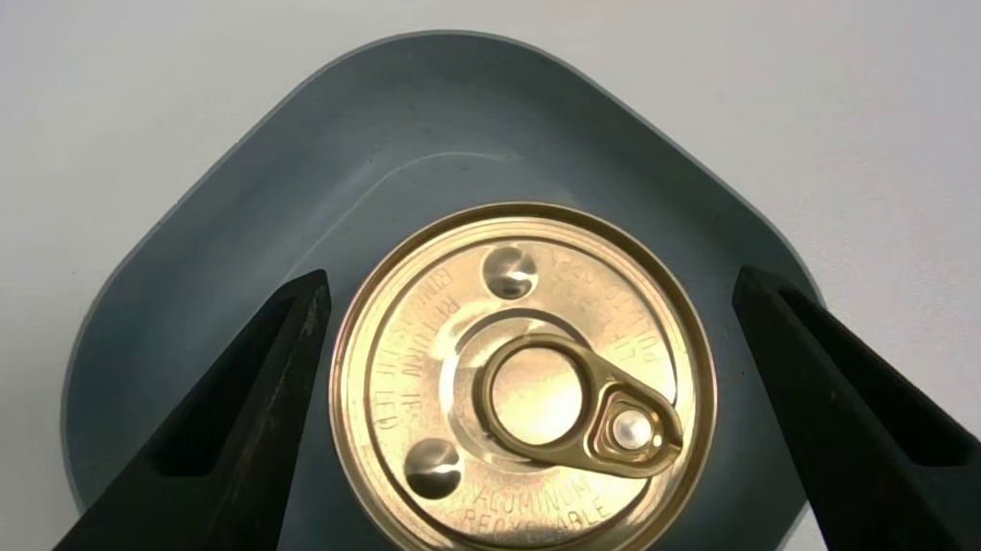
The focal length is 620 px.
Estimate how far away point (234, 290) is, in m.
0.143
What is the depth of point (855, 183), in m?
0.166
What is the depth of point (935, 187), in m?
0.166
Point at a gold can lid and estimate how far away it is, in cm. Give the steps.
Pixel: (523, 385)
Endpoints: (330, 397), (714, 397)
Size in pixels = 714 - 330 = 384 px
Physical size ≈ 7.0 cm
Depth = focal length · physical size / size in pixels = 620 · 7.0 / 384 = 11.3 cm
